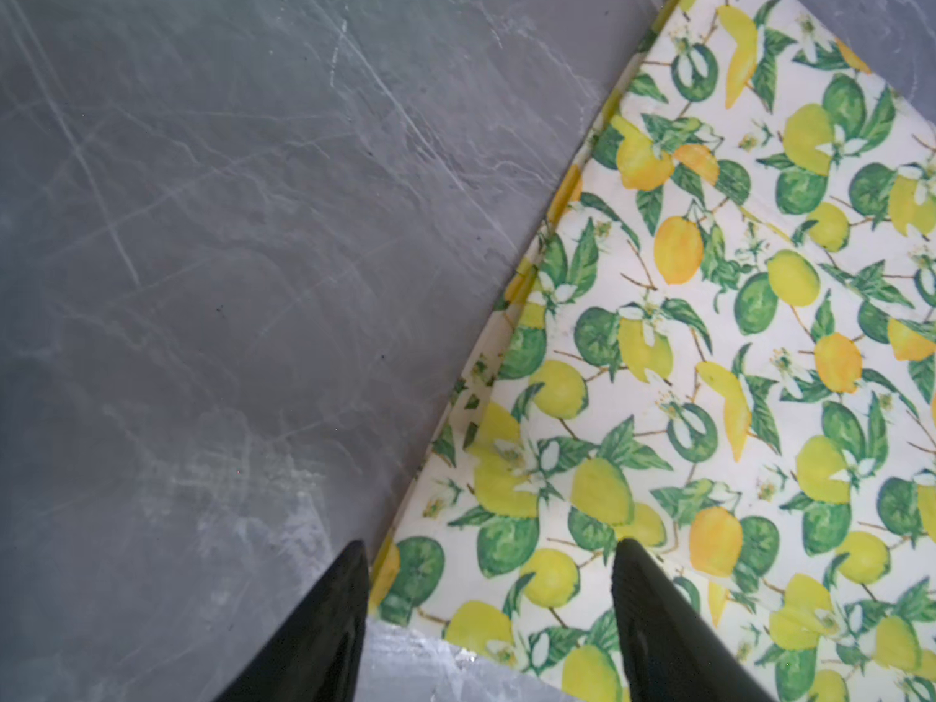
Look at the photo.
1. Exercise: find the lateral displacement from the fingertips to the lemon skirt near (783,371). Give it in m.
right by 0.109 m
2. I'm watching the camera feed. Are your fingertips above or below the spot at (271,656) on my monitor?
above
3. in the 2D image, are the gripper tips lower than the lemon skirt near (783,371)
yes
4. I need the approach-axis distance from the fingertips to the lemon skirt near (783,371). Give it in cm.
7.1 cm
